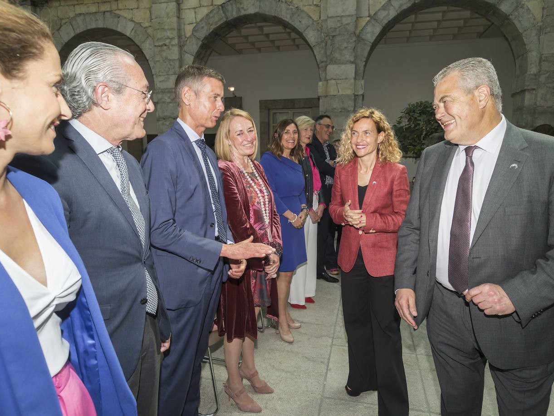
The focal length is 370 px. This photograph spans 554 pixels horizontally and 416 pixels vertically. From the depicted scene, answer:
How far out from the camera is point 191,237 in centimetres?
184

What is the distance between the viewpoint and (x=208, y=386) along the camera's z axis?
278 centimetres

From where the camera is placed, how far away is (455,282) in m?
1.64

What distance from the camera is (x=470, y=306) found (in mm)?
1619

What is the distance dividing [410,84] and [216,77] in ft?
34.2

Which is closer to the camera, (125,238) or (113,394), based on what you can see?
(113,394)

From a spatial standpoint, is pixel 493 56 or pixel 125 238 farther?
pixel 493 56

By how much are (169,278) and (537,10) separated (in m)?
7.14

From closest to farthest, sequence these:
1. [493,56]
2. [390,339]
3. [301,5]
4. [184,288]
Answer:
[184,288]
[390,339]
[301,5]
[493,56]

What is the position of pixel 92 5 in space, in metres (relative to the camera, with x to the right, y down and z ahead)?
(-3.68, -4.04, 7.36)

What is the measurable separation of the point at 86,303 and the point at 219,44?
11275mm

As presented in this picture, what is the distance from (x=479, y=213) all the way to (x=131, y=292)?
4.77 ft

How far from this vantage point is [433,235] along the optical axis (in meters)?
1.74

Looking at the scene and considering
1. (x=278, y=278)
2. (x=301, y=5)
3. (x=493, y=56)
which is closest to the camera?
(x=278, y=278)

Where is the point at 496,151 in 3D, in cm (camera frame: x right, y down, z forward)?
(96, -24, 160)

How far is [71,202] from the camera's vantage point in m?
1.25

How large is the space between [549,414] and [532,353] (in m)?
1.37

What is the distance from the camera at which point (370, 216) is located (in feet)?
7.99

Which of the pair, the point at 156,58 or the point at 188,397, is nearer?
the point at 188,397

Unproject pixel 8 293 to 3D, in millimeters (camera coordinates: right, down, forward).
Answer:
(-573, 182, 789)

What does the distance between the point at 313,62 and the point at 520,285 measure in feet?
36.6

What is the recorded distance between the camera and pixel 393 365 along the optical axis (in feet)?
7.59

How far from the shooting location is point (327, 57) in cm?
655
